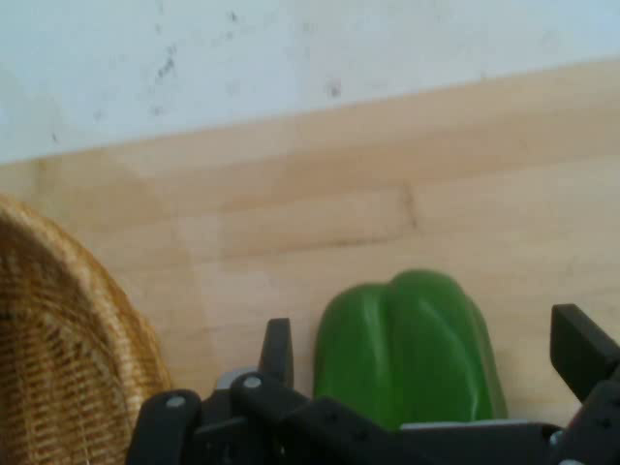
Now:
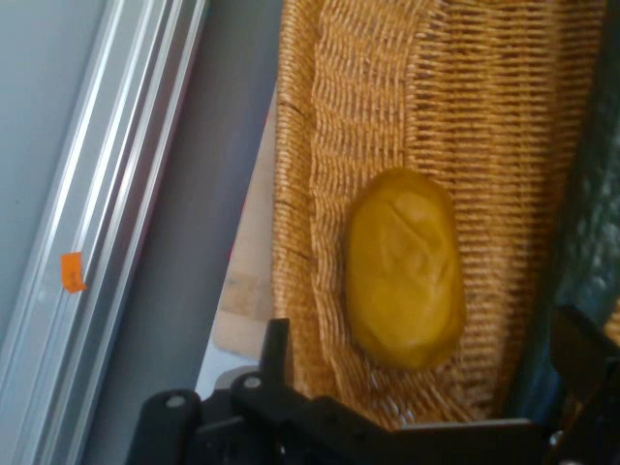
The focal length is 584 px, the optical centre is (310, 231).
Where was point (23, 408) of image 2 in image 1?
out of view
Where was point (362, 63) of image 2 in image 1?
out of view
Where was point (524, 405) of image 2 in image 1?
out of view
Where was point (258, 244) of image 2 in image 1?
out of view
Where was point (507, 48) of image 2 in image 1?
out of view
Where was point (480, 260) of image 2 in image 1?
out of view
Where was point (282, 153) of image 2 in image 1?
out of view
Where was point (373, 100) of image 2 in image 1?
out of view
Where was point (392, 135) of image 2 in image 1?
out of view
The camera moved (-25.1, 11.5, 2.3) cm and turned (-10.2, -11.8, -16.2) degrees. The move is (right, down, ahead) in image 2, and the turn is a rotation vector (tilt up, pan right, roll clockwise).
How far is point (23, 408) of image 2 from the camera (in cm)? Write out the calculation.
Match in image 1: out of view, so can't triangulate
Depth ≈ 44.6 cm
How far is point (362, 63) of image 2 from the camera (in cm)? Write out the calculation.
Match in image 1: out of view, so can't triangulate
Depth ≈ 31.1 cm
